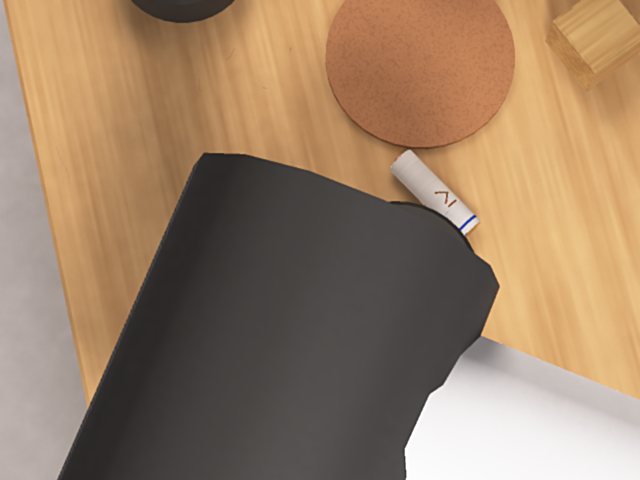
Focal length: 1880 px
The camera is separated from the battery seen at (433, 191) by 0.911 metres.
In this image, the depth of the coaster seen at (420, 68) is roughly 0.935 metres.
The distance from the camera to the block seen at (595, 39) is 0.908 metres.
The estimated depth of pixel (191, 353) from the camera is 0.379 metres.
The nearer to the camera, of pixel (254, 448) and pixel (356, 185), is pixel (254, 448).
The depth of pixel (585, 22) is 0.910 metres.
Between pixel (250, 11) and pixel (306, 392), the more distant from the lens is pixel (250, 11).
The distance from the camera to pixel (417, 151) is 0.930 metres.
